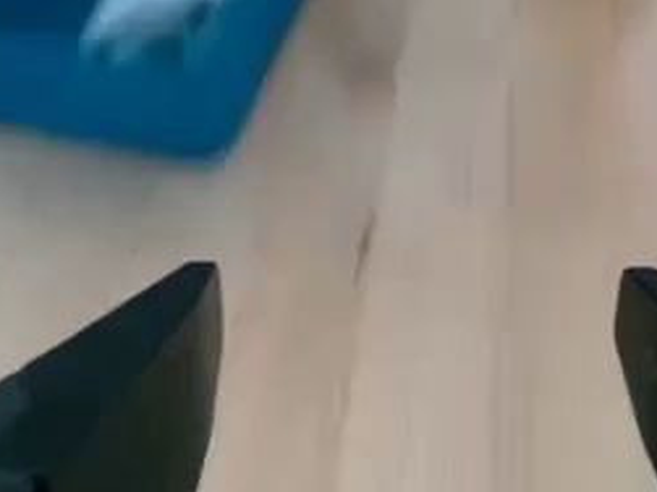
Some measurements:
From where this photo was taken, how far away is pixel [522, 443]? approximately 10.9 in
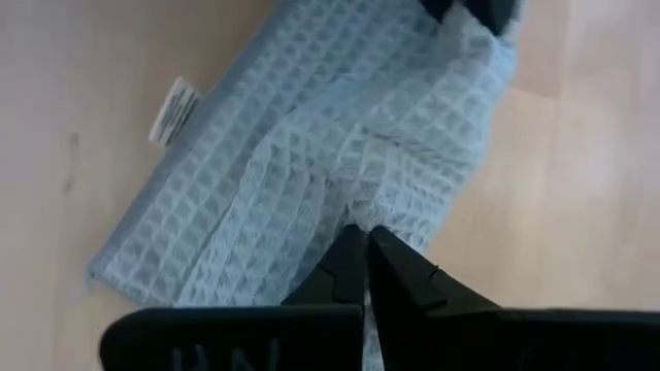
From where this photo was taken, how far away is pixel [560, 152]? approximately 6.6 in
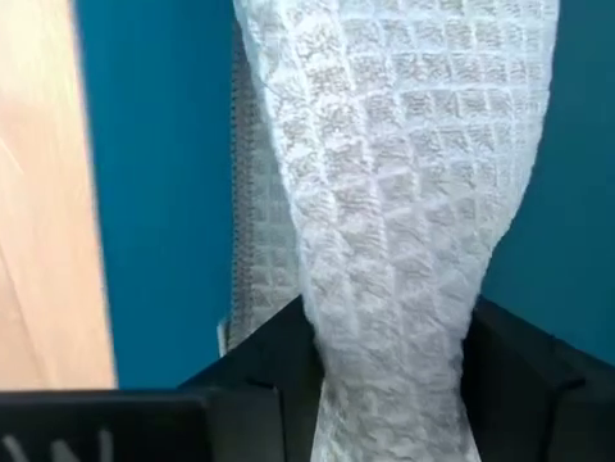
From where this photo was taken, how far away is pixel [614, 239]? approximately 4.7 in
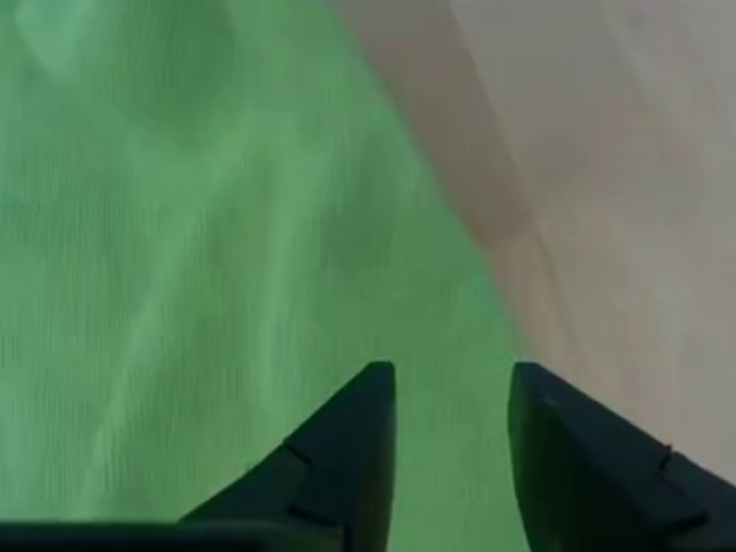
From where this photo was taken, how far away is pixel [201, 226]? approximately 8.7 in
